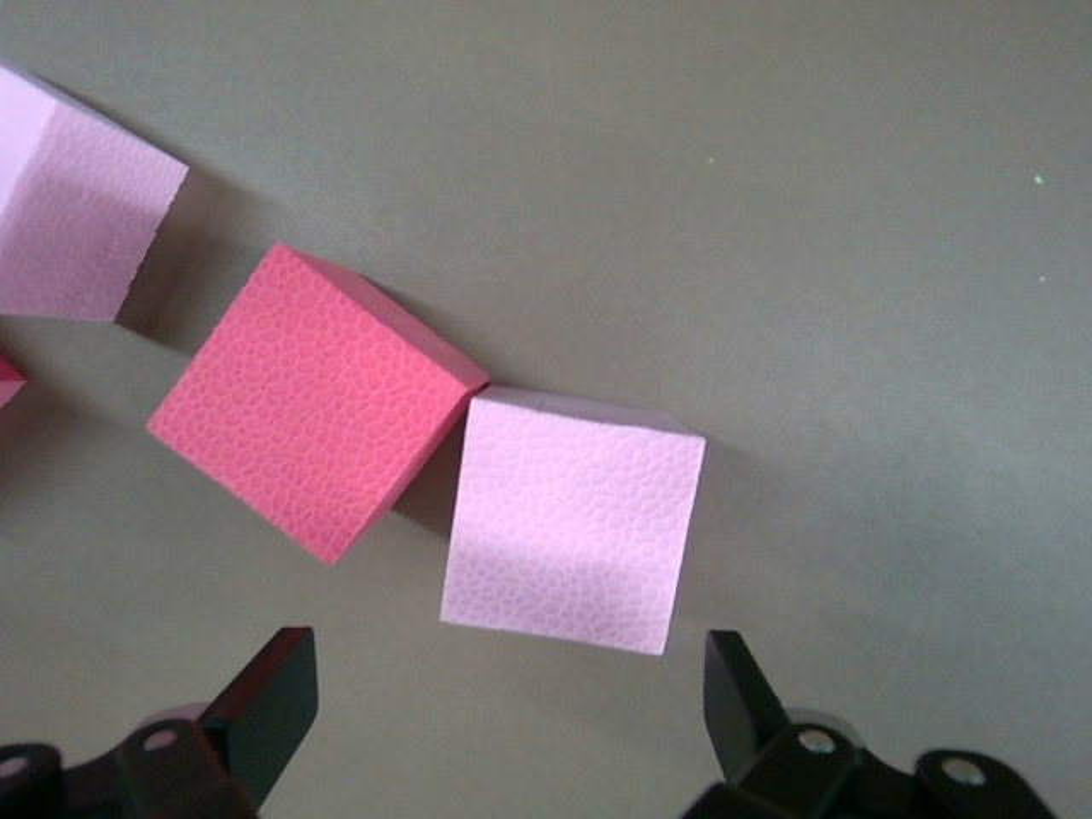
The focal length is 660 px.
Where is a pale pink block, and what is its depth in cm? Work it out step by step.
Location: (574, 504)
Endpoints: (458, 501), (684, 537)
Apparent span = √((684 − 458)² + (537 − 501)²) = 229 px
True span ≈ 5.9 cm
Distance = focal length × true span / apparent span = 660 × 5.9 / 229 = 17.0 cm
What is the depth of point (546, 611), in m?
0.173
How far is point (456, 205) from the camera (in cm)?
22.2
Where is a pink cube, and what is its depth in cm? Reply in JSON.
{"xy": [89, 191], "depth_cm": 18.4}
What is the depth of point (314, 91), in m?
0.217
